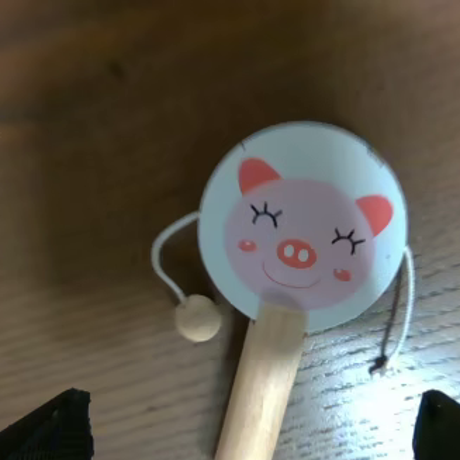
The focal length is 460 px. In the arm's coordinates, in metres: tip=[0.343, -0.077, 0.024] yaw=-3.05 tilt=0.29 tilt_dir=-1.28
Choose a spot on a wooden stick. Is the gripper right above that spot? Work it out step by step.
Wooden stick: at (275, 338)
Going straight down, the gripper lands at: (248, 371)
Offset right in the picture ≈ 0.007 m
Offset up in the picture ≈ 0.009 m
Picture right, in the arm's axes = (cos(yaw), sin(yaw)) = (cos(-3.05), sin(-3.05)) = (-0.996, -0.091)
Picture up, in the arm's axes = (-sin(yaw), cos(yaw)) = (0.091, -0.996)
Move = offset right × picture right + offset up × picture up = 0.007 × (-0.996, -0.091) + 0.009 × (0.091, -0.996) = (-0.006, -0.010) m
New position = tip + move = (0.343, -0.077) + (-0.006, -0.010) = (0.337, -0.087) m
Distance to move = √((-0.006)² + (-0.010)²) = 0.012 m
Lined up (within 0.02 m)? 0.012 < 0.02, so yes
